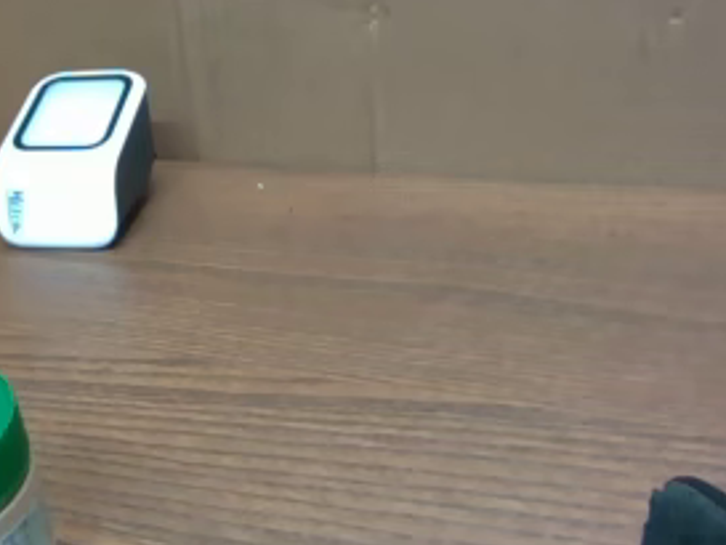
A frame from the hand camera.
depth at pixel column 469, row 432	396 mm.
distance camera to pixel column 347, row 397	419 mm.
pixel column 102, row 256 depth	552 mm.
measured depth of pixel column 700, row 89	572 mm.
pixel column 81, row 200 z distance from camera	540 mm.
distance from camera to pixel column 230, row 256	547 mm.
